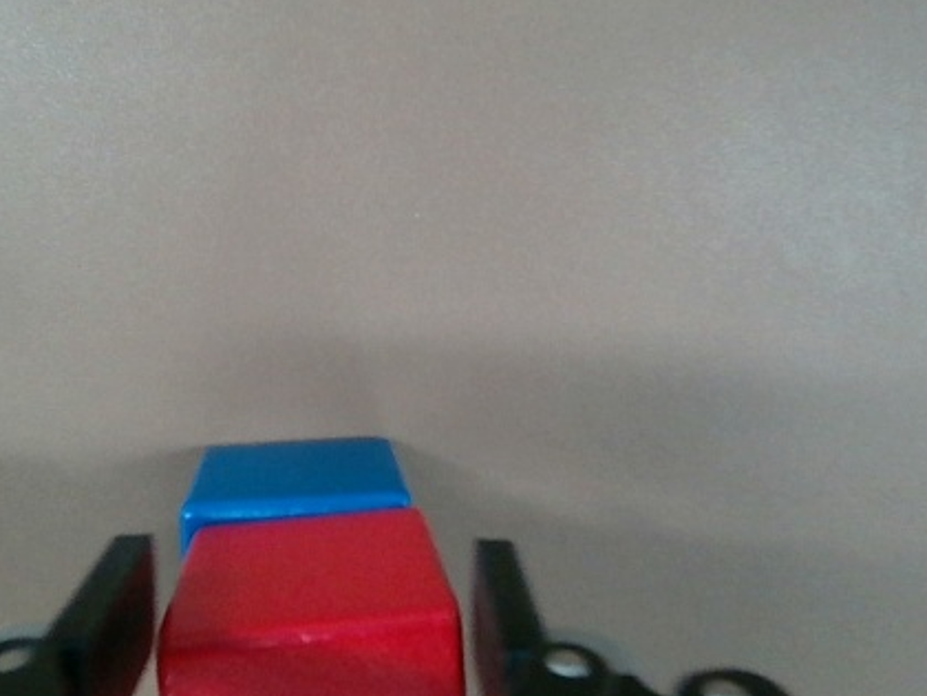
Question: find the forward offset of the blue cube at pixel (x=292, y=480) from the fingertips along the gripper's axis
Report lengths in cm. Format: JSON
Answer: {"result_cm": 3.1}

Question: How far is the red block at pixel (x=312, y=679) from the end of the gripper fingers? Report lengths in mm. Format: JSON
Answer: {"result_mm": 31}

